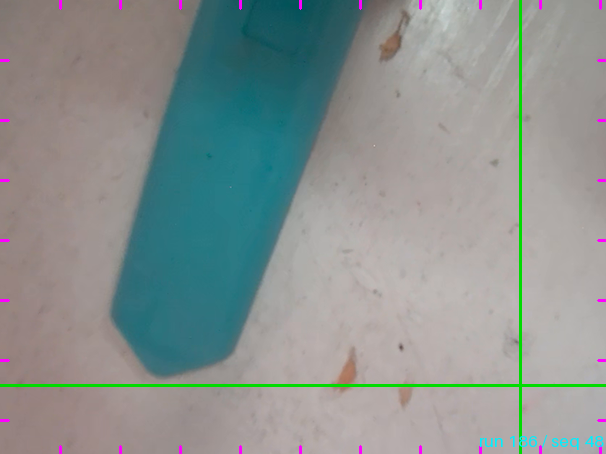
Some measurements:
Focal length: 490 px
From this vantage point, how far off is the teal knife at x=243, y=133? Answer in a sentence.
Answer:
From the viewpoint of this photo, the teal knife at x=243, y=133 is 84 millimeters away.
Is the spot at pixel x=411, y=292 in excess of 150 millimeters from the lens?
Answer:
no
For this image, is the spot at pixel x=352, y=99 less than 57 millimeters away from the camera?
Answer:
no
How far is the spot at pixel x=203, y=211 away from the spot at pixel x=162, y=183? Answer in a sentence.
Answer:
The vector from the spot at pixel x=203, y=211 to the spot at pixel x=162, y=183 has a length of 9 millimeters.
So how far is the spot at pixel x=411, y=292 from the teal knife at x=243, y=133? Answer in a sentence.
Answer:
The vector from the spot at pixel x=411, y=292 to the teal knife at x=243, y=133 has a length of 45 millimeters.
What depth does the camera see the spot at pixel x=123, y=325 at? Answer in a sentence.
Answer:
From the viewpoint of this photo, the spot at pixel x=123, y=325 is 91 millimeters away.
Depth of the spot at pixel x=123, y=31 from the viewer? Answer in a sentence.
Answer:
From where the picture was taken, the spot at pixel x=123, y=31 is about 95 millimeters away.
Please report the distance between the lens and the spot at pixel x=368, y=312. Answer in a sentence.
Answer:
Seen from the camera, the spot at pixel x=368, y=312 lies at a depth of 98 millimeters.
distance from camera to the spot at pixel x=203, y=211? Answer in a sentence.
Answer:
The depth at the spot at pixel x=203, y=211 is 86 millimeters.
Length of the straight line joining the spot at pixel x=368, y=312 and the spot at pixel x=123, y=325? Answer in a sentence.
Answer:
The Euclidean distance from the spot at pixel x=368, y=312 to the spot at pixel x=123, y=325 measures 46 millimeters.
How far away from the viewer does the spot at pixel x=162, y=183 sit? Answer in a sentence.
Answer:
The spot at pixel x=162, y=183 sits 87 millimeters from the camera.
